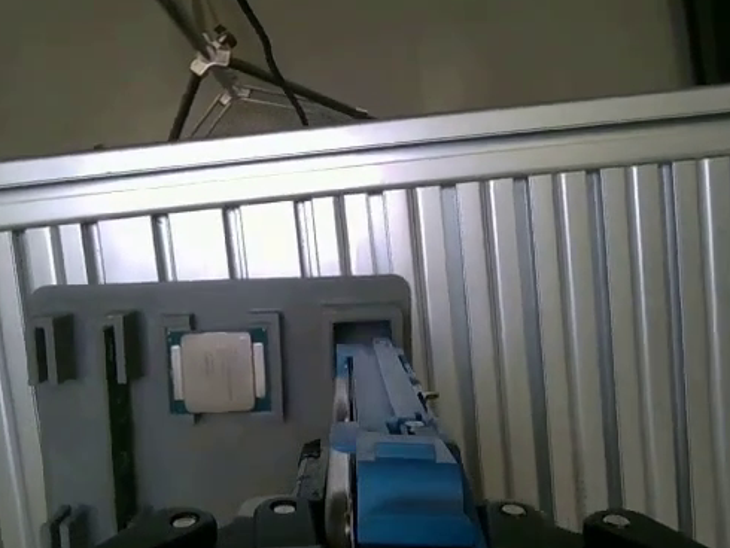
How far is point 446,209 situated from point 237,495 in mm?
195

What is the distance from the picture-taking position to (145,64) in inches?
43.19

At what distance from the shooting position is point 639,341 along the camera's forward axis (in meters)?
0.338

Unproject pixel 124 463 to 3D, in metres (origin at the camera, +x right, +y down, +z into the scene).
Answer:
(-0.127, 0.101, 0.302)

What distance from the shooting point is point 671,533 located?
0.107 meters

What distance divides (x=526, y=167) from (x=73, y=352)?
0.869 feet

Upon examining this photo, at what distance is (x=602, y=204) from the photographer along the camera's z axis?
33.5 centimetres

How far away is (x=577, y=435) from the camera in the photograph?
1.102 ft

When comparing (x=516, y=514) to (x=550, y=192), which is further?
(x=550, y=192)

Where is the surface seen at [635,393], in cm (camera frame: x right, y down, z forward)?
(15.1, 6.7, 33.6)

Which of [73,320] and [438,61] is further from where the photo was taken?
[438,61]

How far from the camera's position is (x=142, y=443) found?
1.021 ft

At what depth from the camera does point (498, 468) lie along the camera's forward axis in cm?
33.2

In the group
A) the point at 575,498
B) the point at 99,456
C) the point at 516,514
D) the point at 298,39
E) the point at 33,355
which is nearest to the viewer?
the point at 516,514

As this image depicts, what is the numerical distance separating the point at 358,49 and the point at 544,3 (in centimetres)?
35.9

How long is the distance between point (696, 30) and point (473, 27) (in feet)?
1.340

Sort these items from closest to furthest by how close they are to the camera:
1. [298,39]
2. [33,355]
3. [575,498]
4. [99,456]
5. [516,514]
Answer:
[516,514]
[33,355]
[99,456]
[575,498]
[298,39]

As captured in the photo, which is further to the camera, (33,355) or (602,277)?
(602,277)

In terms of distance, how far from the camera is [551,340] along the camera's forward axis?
0.333 meters

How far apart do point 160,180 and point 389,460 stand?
249 millimetres

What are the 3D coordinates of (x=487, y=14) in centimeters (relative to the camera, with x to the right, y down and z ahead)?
(22.8, -48.4, 112.4)

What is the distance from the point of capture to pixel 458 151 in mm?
328

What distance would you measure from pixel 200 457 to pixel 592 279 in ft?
0.779
